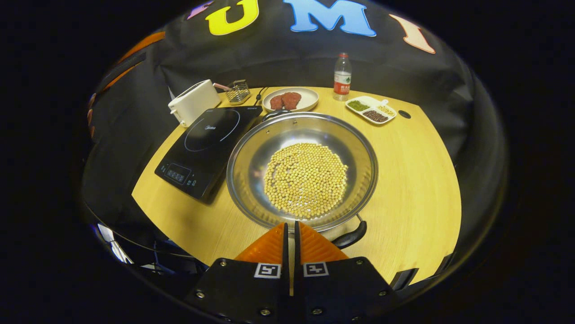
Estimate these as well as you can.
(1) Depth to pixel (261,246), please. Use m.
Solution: 0.094 m.
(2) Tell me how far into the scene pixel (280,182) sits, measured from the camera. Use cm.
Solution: 27.4 cm.
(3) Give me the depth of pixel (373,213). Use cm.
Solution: 22.6 cm.
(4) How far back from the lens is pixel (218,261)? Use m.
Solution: 0.062 m.
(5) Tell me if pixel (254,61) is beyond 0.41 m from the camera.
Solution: Yes.
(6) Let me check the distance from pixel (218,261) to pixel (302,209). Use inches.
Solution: 7.4 in.
